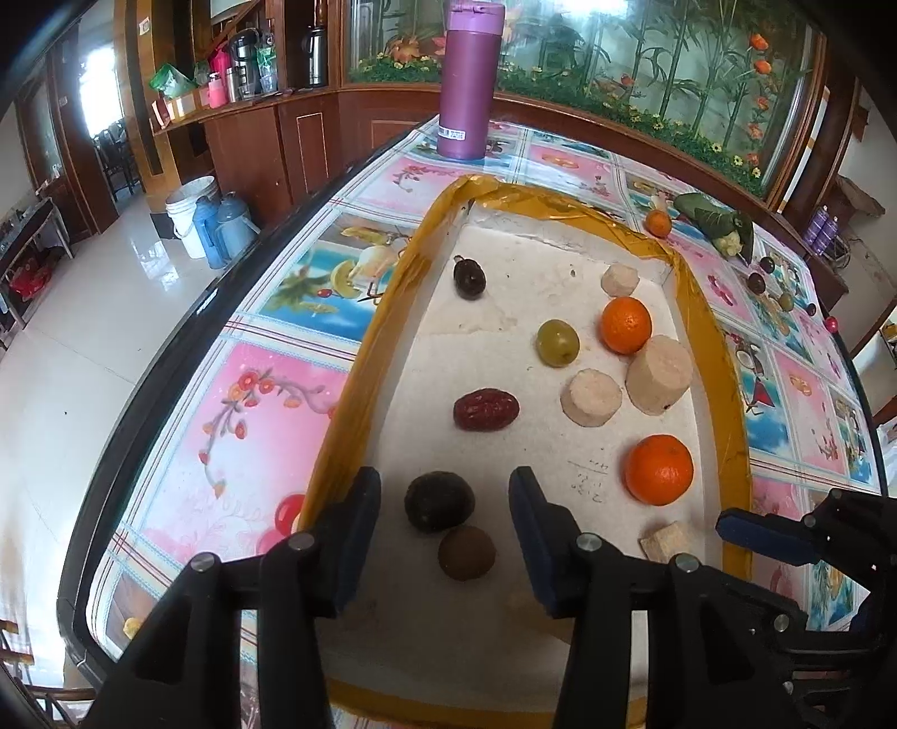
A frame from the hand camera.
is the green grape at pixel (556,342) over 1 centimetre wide yes
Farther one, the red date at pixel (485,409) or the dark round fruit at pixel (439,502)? the red date
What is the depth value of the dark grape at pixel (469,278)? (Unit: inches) 7.5 inches
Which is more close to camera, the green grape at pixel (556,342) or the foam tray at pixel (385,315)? the foam tray
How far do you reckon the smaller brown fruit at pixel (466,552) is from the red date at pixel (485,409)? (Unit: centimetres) 6.2 centimetres
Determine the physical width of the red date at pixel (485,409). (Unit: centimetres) 1.9 centimetres
